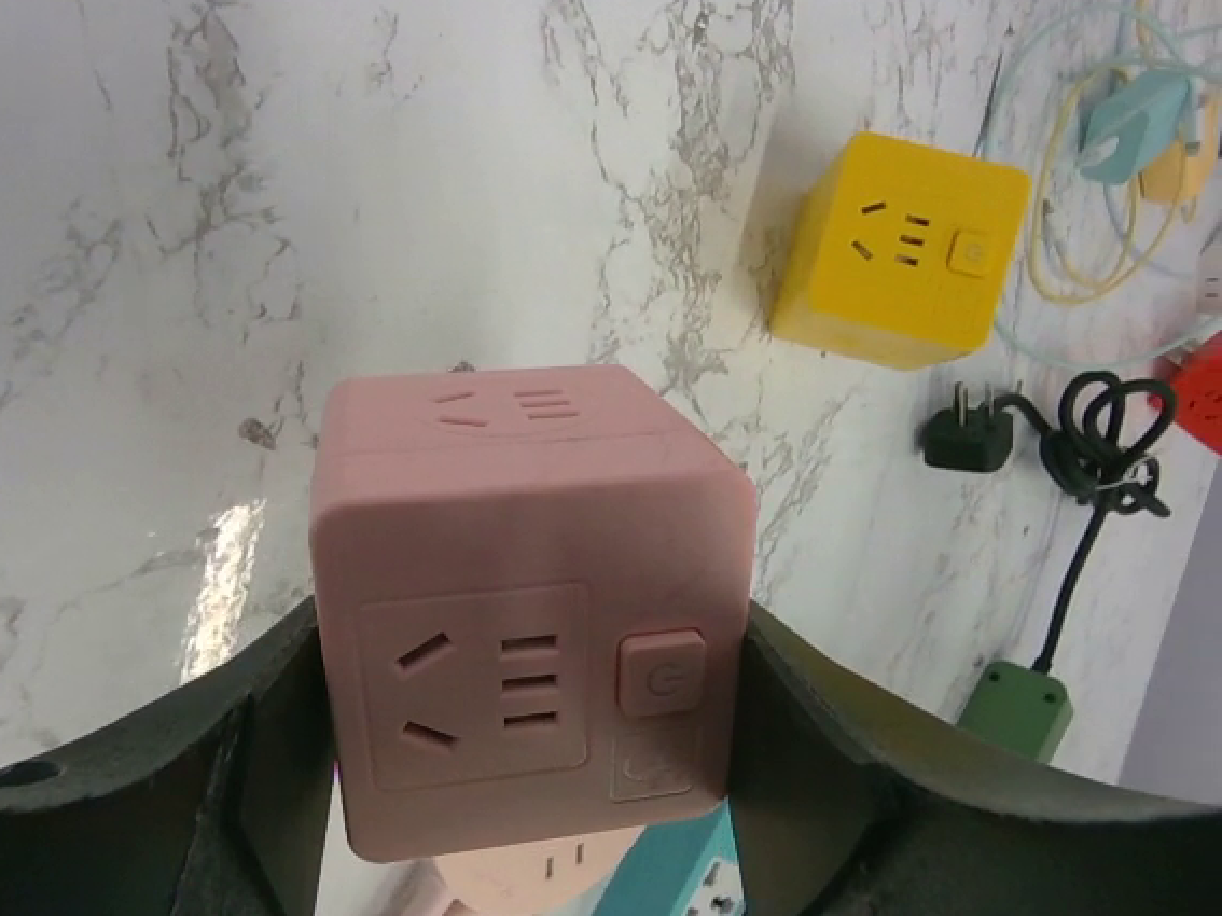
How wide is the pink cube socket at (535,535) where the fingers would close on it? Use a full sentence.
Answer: The width across the pink cube socket at (535,535) works out to 5.7 centimetres.
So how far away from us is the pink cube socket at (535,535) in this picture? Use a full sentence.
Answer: Looking through the camera, the pink cube socket at (535,535) is about 10.6 centimetres away.
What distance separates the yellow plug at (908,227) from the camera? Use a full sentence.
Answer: The distance between the camera and the yellow plug at (908,227) comes out to 26.4 centimetres.
